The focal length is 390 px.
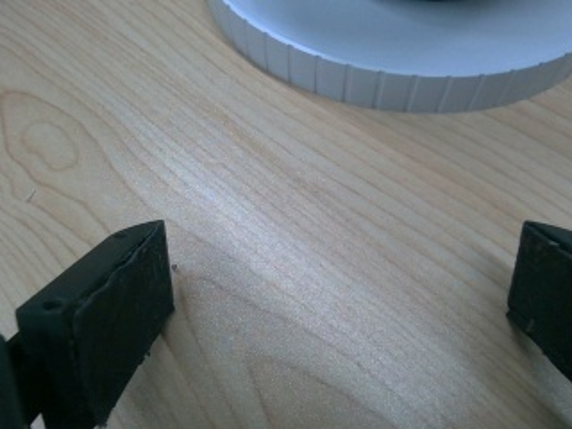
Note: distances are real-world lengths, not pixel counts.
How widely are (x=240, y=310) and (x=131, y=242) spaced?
32 millimetres

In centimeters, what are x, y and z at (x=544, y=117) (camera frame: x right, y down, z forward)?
(8.4, -3.2, 12.1)

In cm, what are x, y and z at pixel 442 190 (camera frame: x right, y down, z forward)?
(4.6, -0.7, 11.1)

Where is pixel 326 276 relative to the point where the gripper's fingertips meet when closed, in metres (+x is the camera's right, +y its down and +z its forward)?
(-0.004, 0.007, -0.011)

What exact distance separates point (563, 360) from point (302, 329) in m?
0.054

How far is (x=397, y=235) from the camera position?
0.105 metres

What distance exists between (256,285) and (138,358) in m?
0.033

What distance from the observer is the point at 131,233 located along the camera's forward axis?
0.083 m

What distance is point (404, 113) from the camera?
12.5 cm

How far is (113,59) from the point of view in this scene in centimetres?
14.3

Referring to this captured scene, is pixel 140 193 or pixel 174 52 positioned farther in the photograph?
pixel 174 52

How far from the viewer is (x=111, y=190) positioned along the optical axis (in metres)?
0.116

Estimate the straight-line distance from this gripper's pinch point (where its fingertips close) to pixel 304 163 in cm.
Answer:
2.6

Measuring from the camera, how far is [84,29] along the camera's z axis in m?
0.152

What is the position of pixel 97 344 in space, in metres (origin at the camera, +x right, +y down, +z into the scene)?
(-0.030, 0.021, 0.064)

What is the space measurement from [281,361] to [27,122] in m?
0.113

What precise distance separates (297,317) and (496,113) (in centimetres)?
9.2

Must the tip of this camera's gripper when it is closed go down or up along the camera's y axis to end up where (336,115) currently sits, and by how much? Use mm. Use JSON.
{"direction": "up", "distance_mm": 41}

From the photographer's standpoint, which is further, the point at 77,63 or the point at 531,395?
the point at 77,63

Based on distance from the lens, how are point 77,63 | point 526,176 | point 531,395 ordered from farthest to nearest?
1. point 77,63
2. point 526,176
3. point 531,395

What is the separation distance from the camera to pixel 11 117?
132 mm

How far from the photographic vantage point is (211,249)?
10.6cm

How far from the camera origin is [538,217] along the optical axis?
10.5 cm

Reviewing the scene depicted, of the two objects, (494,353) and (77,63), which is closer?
(494,353)

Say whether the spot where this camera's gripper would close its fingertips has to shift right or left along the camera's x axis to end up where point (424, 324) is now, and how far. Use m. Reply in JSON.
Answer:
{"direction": "right", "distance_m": 0.019}

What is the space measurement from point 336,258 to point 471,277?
3.5cm

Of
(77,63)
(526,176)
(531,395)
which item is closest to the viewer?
(531,395)
